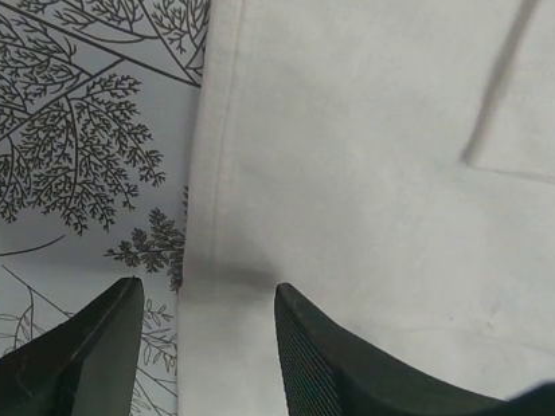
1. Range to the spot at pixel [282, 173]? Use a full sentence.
Along the camera's viewing axis, the spot at pixel [282, 173] is 0.14 m out.
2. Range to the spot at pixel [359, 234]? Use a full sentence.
Along the camera's viewing axis, the spot at pixel [359, 234] is 0.16 m out.
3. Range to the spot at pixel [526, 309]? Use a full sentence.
Along the camera's viewing axis, the spot at pixel [526, 309] is 0.17 m out.
